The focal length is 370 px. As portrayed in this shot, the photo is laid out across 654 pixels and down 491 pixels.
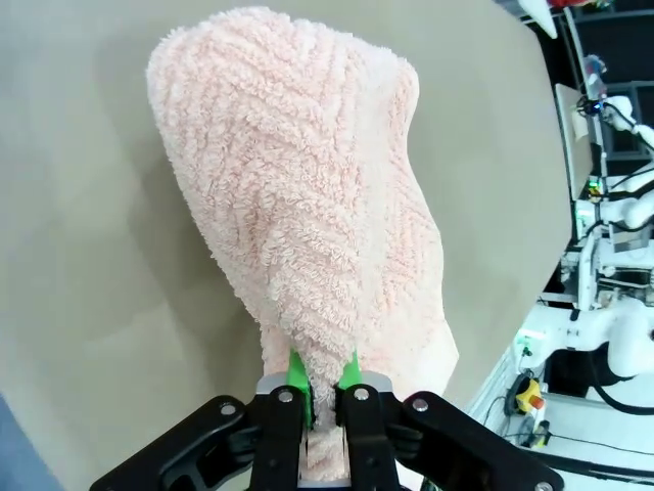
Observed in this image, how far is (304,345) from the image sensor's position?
0.121 m

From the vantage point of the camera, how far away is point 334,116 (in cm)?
11.7

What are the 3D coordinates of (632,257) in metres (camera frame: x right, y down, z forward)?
(2.476, 0.046, 2.276)

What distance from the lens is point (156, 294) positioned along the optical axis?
0.599 ft

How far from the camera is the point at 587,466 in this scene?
549 mm

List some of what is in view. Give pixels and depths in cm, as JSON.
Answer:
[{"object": "towel", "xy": [307, 194], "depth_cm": 11.7}]

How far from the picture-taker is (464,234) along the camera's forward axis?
1.359 ft

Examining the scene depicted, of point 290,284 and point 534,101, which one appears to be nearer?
point 290,284

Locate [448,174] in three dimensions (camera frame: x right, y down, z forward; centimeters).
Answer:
(13.4, -8.5, 38.7)

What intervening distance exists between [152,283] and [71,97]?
0.353 ft

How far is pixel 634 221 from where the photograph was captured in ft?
4.729

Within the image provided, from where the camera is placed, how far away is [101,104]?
0.156 m

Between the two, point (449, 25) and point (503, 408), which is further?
point (503, 408)

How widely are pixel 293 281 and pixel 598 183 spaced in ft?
9.014

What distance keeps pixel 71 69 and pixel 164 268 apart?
0.120m

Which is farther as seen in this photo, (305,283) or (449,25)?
(449,25)

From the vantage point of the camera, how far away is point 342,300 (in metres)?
0.121

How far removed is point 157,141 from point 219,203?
0.089 metres
